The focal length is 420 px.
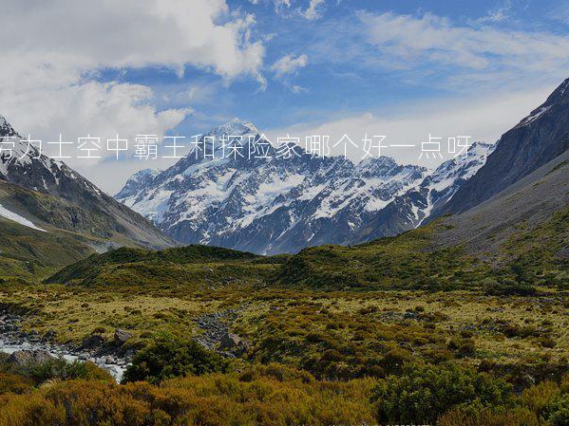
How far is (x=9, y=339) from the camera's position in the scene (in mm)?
34003

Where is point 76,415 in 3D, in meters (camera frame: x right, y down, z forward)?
(-5.46, 5.31, 10.74)

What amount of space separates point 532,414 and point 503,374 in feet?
25.0

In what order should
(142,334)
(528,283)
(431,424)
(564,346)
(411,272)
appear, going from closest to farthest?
(431,424) → (564,346) → (142,334) → (528,283) → (411,272)

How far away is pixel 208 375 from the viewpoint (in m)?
16.4

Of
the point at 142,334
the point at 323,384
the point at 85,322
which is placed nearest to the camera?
the point at 323,384

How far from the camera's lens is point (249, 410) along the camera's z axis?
11.7 m

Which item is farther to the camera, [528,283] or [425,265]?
[425,265]

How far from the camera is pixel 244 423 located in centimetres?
1078

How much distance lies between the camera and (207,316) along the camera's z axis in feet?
142

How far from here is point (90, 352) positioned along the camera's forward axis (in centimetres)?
2911

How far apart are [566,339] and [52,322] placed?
41.9m

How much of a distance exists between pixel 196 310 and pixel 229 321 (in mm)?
7529

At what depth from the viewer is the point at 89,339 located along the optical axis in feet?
104

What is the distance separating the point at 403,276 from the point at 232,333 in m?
46.3

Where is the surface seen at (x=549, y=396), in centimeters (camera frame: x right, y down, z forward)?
(723, 502, 1179)

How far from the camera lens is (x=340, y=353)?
75.9ft

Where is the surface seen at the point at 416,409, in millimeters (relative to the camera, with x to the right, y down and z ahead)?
(3591, 5379, 11613)

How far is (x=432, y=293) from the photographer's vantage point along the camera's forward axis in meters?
52.7

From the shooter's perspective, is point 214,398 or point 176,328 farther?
point 176,328

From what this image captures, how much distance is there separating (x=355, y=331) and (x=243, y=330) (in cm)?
1049

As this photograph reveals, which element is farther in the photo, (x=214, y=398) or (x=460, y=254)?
(x=460, y=254)

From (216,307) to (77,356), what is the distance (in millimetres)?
22581
